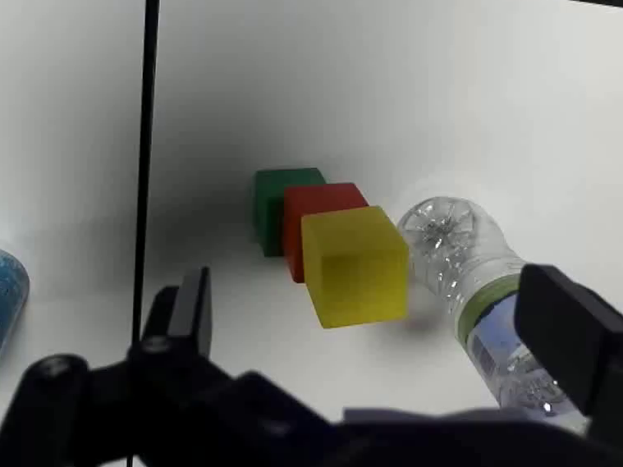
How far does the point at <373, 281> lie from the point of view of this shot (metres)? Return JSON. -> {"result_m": 0.31}
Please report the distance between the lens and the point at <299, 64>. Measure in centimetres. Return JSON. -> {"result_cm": 40}
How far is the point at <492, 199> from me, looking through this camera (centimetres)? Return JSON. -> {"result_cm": 49}
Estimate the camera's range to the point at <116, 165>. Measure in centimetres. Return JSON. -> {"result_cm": 40}
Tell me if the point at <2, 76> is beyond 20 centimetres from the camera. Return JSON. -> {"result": true}
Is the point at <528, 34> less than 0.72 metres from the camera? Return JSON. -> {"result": true}
